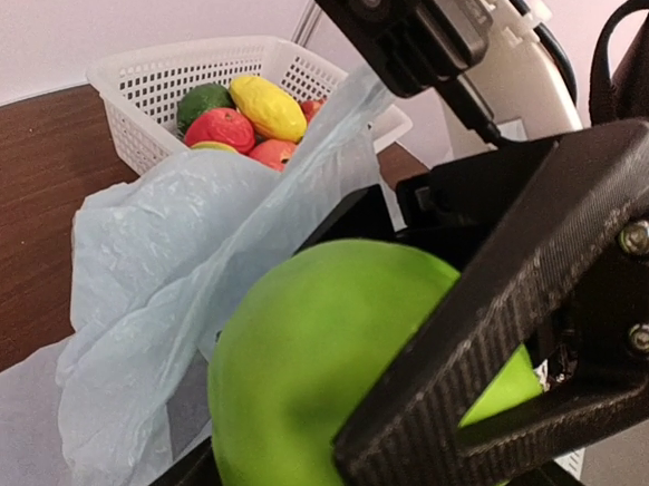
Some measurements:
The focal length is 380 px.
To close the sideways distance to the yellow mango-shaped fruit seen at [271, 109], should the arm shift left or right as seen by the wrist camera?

Left

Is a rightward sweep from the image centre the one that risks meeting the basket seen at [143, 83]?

No

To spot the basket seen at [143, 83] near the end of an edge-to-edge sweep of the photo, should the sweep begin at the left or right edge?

Right

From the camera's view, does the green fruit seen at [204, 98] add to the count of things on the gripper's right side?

No

